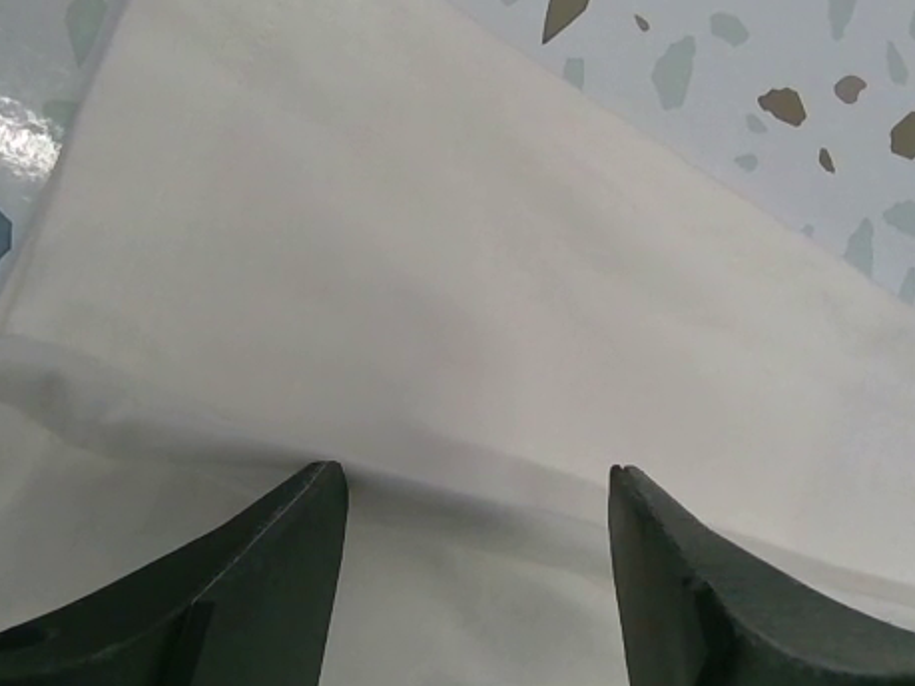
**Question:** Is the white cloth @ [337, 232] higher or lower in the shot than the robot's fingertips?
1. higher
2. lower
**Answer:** 1

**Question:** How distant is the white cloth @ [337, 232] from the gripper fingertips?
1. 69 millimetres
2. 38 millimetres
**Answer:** 1

